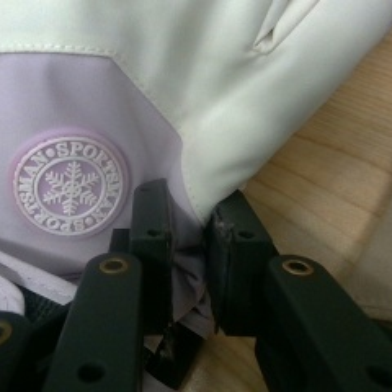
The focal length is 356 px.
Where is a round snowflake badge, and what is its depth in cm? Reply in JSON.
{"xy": [71, 187], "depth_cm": 8.3}
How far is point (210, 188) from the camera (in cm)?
9.0
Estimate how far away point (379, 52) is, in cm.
12.9
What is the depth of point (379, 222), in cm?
11.0
